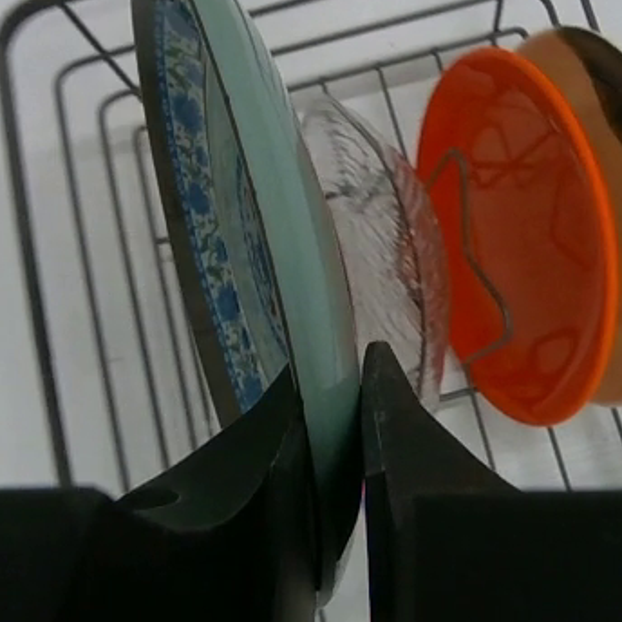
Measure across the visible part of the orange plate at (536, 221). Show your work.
Physical size ≈ 14.1 cm
Edge pixels: (487, 47), (558, 420)
Size in pixels = sqrt((558 - 487)^2 + (420 - 47)^2) = 380 px
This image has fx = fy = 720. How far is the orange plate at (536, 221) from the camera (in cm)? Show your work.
Depth = focal length * physical size / size in pixels = 720 * 14.1 / 380 = 26.7 cm
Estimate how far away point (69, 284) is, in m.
0.374
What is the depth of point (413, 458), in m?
0.086
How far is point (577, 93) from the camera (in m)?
0.248
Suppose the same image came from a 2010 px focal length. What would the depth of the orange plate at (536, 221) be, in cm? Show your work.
Depth = focal length * physical size / size in pixels = 2010 * 14.1 / 380 = 74.6 cm
